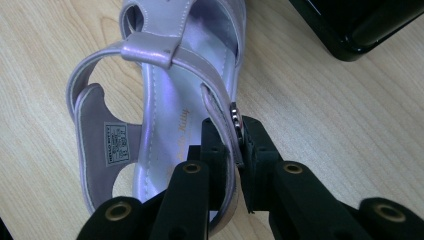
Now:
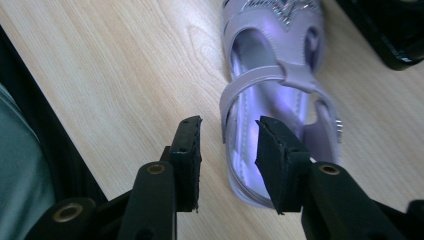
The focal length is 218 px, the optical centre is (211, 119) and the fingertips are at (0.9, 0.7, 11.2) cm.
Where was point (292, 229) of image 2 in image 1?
out of view
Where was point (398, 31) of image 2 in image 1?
[342, 13]
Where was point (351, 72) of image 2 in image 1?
[292, 64]
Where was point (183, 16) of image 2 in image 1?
[95, 6]
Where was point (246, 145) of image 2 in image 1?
[153, 155]
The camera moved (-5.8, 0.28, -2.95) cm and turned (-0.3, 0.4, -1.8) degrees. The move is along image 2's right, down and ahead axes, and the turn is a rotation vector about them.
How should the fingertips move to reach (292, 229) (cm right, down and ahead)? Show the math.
In image 1: out of view, so can't triangulate
Estimated depth ≈ 16.3 cm
Right of the camera = (x - centre x) × depth / focal length = (292 - 211) × 16.3 / 218 = 6.1 cm
Down from the camera = (y - centre y) × depth / focal length = (229 - 119) × 16.3 / 218 = 8.2 cm
Offset = (right, down, depth) - fingertips = (6.1, 8.2, 16.3) - (0.9, 0.7, 11.2) = (5.2, 7.5, 5.1) cm
Between the fingers? no
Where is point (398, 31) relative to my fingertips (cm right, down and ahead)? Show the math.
In image 1: (342, 13)
Lens distortion: small
Corrected for the turn = (342, 13) rotated by (0.3, -0.4, 1.8) degrees = (344, 16)
Shift in x = 344 - 398 = -54 px
Pixels from centre = 344 - 211 = 133 px
Depth = (focal length × move right - pixels from centre × move ahead) / shift = (218 × (-5.8) - 133 × (-2.95)) / (-54) = (-1264.4 - (-392.35)) / (-54) = -872.05 / (-54) = 16.1 cm
Right of the camera = (x - centre x) × depth / focal length = (398 - 211) × 16.1 / 218 = 13.8 cm
Down from the camera = (y - centre y) × depth / focal length = (31 - 119) × 16.1 / 218 = -6.5 cm
Offset = (right, down, depth) - fingertips = (13.8, -6.5, 16.1) - (0.9, 0.7, 11.2) = (12.9, -7.2, 4.9) cm
Between the fingers? no
